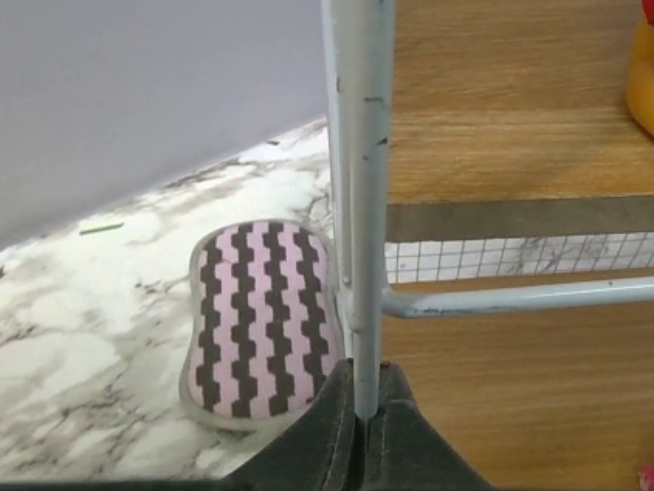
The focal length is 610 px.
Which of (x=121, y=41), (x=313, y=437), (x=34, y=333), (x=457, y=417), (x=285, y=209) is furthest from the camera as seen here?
(x=285, y=209)

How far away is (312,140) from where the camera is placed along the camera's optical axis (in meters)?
0.504

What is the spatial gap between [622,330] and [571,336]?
0.107 feet

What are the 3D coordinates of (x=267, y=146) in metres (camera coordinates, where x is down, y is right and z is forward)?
(-0.078, -0.046, 0.501)

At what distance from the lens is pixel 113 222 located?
17.53 inches

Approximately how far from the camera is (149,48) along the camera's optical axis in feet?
1.372

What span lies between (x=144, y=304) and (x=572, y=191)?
0.981 ft

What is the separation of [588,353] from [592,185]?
0.209m

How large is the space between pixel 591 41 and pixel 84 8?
301 mm

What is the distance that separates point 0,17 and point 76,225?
137 mm

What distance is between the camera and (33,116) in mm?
402

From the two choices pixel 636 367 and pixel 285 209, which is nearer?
pixel 636 367

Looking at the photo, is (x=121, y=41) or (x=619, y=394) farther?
(x=121, y=41)

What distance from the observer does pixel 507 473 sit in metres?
0.290

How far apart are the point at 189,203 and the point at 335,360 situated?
0.184 m

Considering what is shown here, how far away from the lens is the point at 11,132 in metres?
0.401

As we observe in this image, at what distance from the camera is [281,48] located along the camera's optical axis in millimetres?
472

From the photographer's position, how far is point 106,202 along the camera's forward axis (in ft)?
1.505

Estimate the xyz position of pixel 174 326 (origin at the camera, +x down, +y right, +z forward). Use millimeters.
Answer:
(50, -92, 379)

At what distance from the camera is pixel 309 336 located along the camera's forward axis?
34.7 cm

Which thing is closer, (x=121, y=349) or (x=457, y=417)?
(x=457, y=417)

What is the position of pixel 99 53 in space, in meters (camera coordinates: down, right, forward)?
(-0.117, -0.138, 0.403)

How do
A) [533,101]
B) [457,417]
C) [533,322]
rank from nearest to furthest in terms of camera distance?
[533,101] → [457,417] → [533,322]
